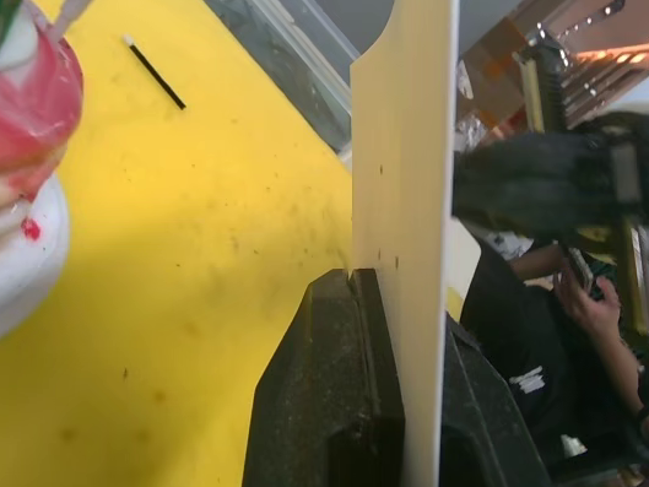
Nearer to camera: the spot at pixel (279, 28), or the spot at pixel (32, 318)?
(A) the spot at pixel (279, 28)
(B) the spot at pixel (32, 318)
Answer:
B
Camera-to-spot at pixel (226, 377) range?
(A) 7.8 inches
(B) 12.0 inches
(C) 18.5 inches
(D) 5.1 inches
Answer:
A
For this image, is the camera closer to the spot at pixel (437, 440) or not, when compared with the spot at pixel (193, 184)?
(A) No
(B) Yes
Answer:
B
